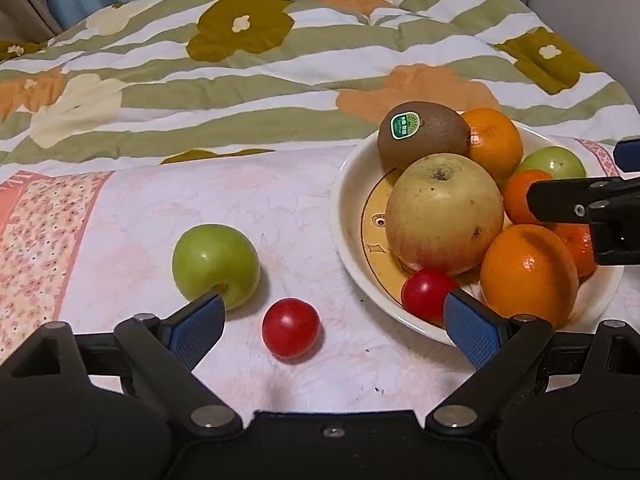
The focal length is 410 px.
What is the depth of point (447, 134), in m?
0.26
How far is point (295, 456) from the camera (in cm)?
5.3
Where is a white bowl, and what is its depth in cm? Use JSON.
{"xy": [349, 208], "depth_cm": 27.1}
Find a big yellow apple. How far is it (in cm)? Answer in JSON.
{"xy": [443, 213], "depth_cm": 21.4}
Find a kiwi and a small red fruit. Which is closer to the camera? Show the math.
Kiwi: pixel (424, 142), depth ≈ 25.8 cm
Small red fruit: pixel (291, 328), depth ≈ 21.3 cm
Comparison: 21.3 < 25.8
Closer: small red fruit
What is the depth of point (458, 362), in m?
0.22
